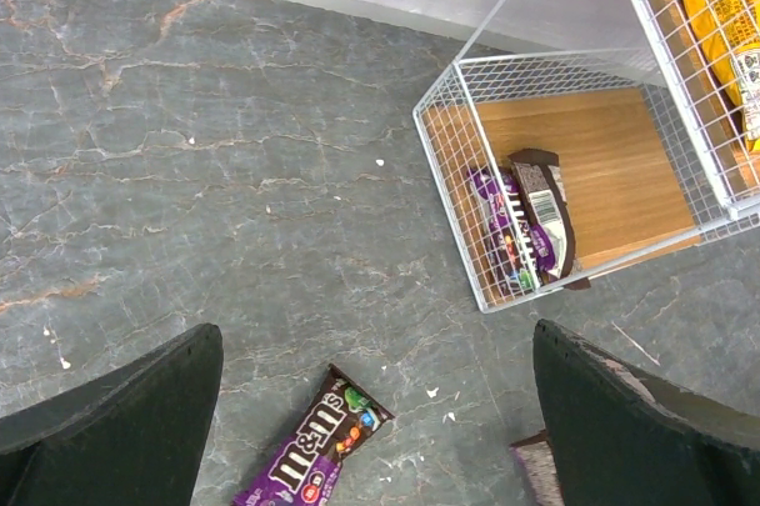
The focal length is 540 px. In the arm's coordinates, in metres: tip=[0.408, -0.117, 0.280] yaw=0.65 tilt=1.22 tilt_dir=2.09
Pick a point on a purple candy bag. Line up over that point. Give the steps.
Purple candy bag: at (279, 504)
Where the gripper would land: (249, 403)
Offset right in the image ≈ 0.022 m
Offset up in the image ≈ -0.066 m
Image right, in the arm's axes = (cos(yaw), sin(yaw)) = (cos(0.65), sin(0.65)) = (0.796, 0.605)
Image up, in the arm's axes = (-sin(yaw), cos(yaw)) = (-0.605, 0.796)
Move = offset right * image right + offset up * image up = 0.022 * (0.796, 0.605) + (-0.066) * (-0.605, 0.796) = (0.057, -0.039) m
New position = tip + move = (0.408, -0.117) + (0.057, -0.039) = (0.465, -0.156) m
Distance to move = sqrt(0.057^2 + (-0.039)^2) = 0.069 m
Already lined up (within 0.02 m)? 0.069 >= 0.02, so no
